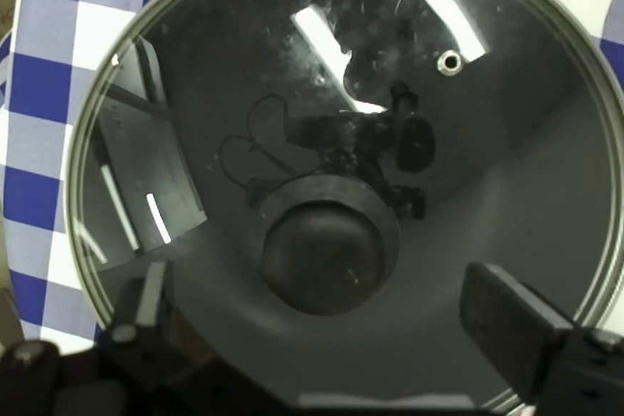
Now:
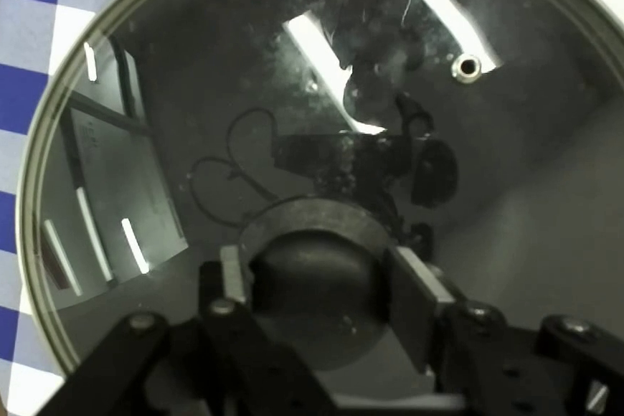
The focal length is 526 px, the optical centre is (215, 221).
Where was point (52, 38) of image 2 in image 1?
[74, 32]
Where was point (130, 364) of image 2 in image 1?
on the gripper
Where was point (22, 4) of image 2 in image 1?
[46, 1]
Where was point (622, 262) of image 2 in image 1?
[570, 227]
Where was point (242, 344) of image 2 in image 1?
on the gripper
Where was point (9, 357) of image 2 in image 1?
[38, 321]
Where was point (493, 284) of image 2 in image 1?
[463, 246]
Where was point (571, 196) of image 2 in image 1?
[529, 172]
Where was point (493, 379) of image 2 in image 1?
on the gripper
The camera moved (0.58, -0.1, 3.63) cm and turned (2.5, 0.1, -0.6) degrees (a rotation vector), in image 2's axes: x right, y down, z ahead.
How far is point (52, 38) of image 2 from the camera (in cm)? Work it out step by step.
Same point in image 1: (74, 32)
Lens distortion: small
Without the rotation = (74, 32) rotated by (-2.5, -0.1, 0.6) degrees = (77, 56)
Shift in x = 77 - 52 = 25 px
Pixels from centre = 77 - 215 = -138 px
Depth = (focal length × move right - pixels from centre × move ahead) / shift = (526 × 0.58 - (-138) × 3.63) / 25 = (305.08 - (-500.94)) / 25 = 806.02 / 25 = 32.2 cm
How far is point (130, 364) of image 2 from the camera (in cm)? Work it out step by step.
Same point in image 1: it moves with the camera, so can't triangulate
Depth ≈ 10.4 cm
